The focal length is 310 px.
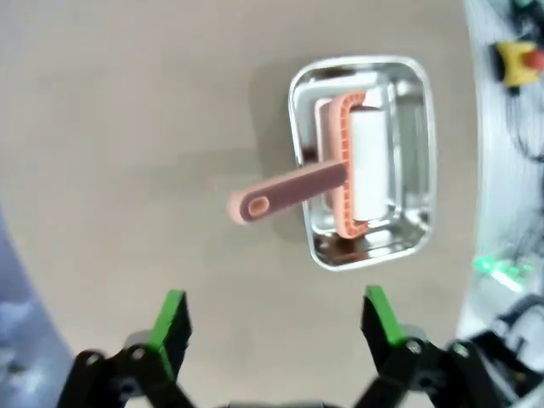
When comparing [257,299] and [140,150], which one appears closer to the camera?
[140,150]

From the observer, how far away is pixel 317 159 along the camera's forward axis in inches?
11.74

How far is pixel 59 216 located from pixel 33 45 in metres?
0.191

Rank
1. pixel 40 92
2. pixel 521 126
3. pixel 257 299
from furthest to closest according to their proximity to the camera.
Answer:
pixel 521 126 > pixel 257 299 > pixel 40 92

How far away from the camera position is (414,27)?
26.8 centimetres

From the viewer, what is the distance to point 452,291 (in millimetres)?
389

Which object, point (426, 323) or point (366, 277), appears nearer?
point (366, 277)

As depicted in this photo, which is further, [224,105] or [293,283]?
[293,283]

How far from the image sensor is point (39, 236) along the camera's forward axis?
0.957 feet

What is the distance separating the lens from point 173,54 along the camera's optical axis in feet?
0.840

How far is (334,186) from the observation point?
0.817ft

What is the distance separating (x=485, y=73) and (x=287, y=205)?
49.5 cm

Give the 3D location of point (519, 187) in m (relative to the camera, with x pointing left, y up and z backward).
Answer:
(-0.531, 0.037, -0.519)

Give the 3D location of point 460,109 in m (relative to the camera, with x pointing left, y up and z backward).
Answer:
(-0.217, 0.110, -0.303)

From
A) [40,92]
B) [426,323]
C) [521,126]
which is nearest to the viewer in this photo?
[40,92]

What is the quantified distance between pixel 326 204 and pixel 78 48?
0.985 feet

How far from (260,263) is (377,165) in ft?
0.525

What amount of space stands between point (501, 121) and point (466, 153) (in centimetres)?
27.0

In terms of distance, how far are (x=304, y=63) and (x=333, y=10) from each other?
0.210ft

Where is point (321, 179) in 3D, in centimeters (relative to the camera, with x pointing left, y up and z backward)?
(-3.8, 1.9, -23.8)

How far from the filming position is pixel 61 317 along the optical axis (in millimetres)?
328

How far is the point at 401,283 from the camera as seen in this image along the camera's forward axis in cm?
37.0

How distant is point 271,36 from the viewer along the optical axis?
261mm
